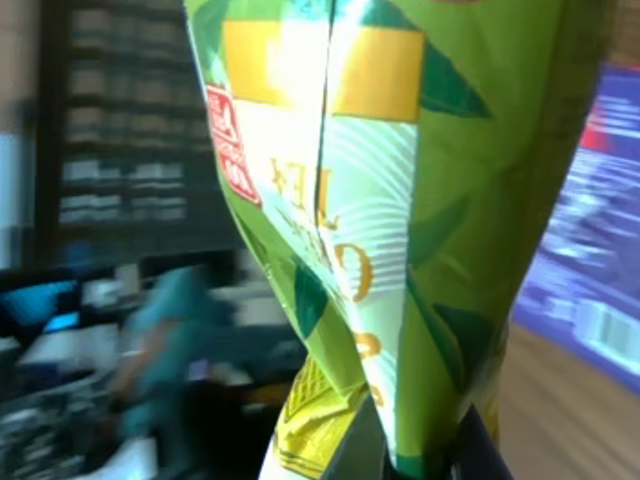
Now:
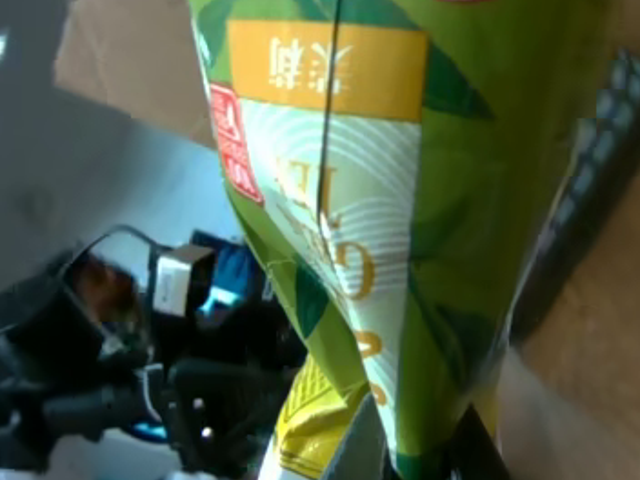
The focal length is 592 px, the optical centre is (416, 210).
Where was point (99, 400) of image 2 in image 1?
moved
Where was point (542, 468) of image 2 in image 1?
hidden
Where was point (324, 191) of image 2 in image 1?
moved
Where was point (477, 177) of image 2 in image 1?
moved
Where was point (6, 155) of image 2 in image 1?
out of view
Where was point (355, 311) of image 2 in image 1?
moved
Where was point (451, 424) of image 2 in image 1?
on the gripper
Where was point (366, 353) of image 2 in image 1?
moved
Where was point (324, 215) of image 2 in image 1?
moved
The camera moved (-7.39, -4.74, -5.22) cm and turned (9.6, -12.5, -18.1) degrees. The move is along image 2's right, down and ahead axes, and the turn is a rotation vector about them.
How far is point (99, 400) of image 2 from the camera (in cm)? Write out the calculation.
Match in image 1: it moved, so can't triangulate
Depth ≈ 42.2 cm
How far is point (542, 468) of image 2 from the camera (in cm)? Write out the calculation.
Match in image 1: hidden, so can't triangulate
Depth ≈ 52.9 cm
